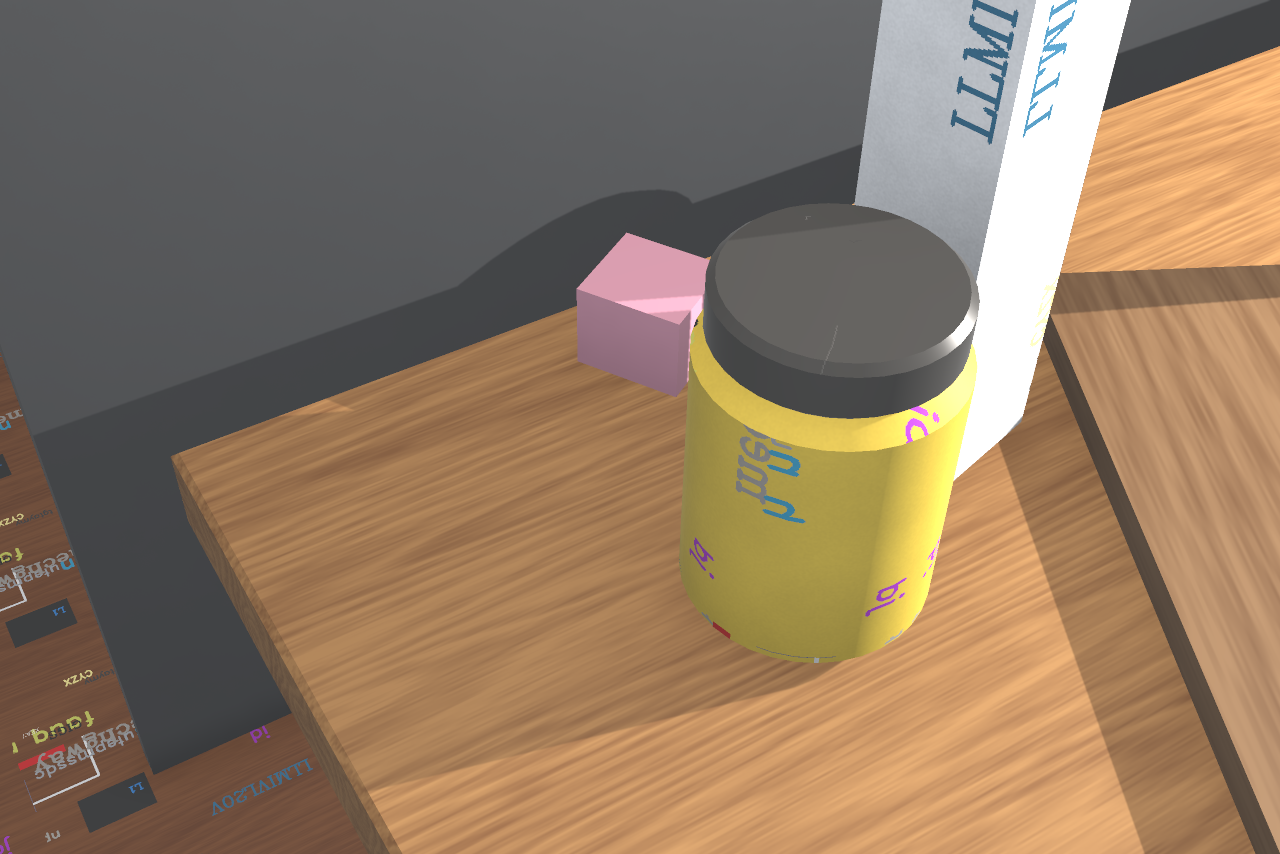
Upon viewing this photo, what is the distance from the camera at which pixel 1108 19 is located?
0.34 m

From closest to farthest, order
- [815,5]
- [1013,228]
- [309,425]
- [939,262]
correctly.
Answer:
[939,262] < [1013,228] < [309,425] < [815,5]

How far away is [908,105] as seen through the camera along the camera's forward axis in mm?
344

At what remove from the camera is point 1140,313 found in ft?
1.48

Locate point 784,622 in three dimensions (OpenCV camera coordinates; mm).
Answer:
(33, 45, 354)

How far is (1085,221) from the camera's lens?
0.50 m

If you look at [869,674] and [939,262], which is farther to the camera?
[869,674]

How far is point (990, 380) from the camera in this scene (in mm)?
396

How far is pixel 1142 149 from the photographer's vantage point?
1.741ft

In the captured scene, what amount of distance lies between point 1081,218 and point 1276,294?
69 mm

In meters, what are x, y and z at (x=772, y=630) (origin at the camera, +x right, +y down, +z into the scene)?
(0.031, 0.047, 0.357)

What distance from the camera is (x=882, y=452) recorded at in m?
0.32

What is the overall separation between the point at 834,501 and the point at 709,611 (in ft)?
0.19

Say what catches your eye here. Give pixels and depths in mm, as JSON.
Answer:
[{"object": "block", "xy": [641, 313], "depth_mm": 422}]

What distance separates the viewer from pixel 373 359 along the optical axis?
3.032 feet

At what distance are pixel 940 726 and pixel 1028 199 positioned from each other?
0.12 m

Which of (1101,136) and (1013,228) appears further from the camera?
(1101,136)

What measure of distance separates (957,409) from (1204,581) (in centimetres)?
9.9
